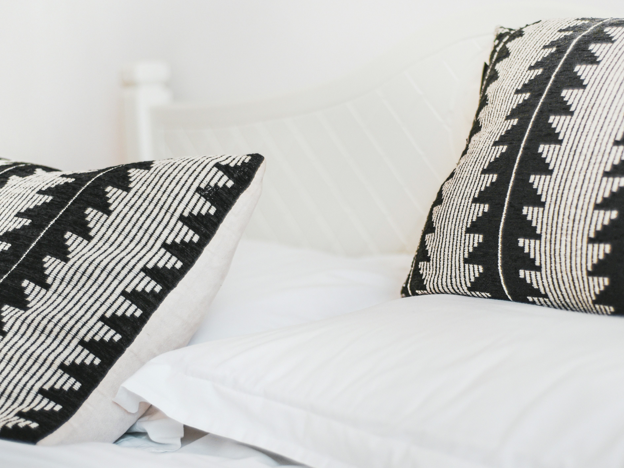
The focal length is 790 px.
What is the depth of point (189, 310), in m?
0.791
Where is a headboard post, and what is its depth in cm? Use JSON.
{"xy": [142, 103], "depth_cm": 141.0}
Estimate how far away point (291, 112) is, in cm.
124.3
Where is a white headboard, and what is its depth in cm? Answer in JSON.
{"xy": [342, 137], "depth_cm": 119.9}
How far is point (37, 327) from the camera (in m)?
0.755
